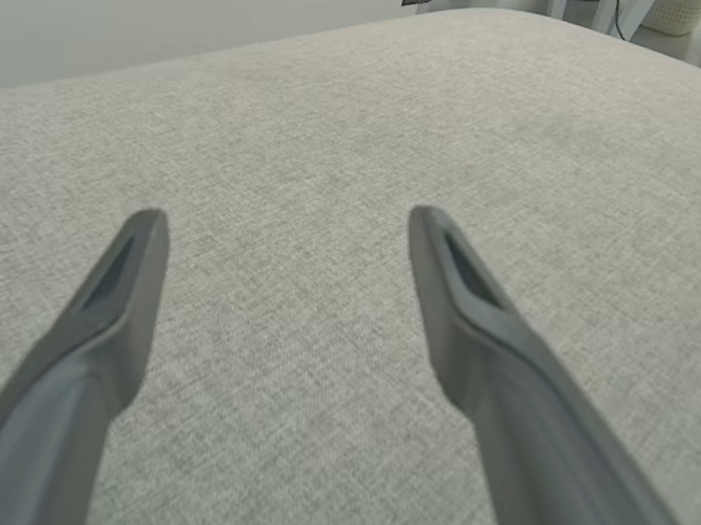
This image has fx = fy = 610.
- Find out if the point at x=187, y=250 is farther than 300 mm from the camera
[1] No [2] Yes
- [1] No
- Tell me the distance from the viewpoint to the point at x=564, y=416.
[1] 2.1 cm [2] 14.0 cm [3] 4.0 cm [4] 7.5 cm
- [4] 7.5 cm
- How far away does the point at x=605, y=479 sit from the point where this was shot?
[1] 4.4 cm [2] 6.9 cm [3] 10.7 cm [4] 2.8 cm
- [2] 6.9 cm
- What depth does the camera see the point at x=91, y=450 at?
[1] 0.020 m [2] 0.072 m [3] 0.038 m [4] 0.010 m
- [2] 0.072 m
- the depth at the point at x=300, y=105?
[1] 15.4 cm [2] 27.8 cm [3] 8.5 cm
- [2] 27.8 cm
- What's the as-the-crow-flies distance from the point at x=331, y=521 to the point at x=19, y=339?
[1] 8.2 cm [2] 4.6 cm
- [1] 8.2 cm
